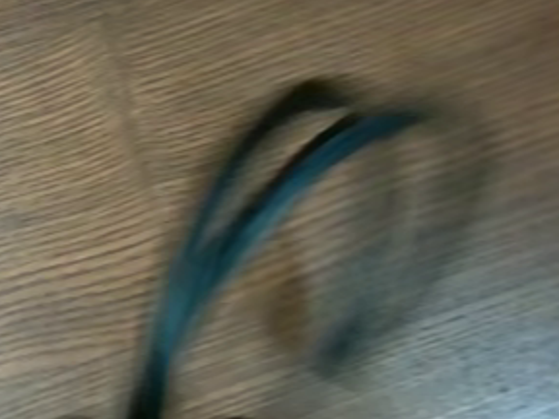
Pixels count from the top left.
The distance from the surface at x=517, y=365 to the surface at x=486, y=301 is 3 cm.
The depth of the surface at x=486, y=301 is 24 cm.
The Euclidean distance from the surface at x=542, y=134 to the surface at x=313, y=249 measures 9 cm.
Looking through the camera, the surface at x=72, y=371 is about 20 cm away.
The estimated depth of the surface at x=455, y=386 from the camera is 23 cm.
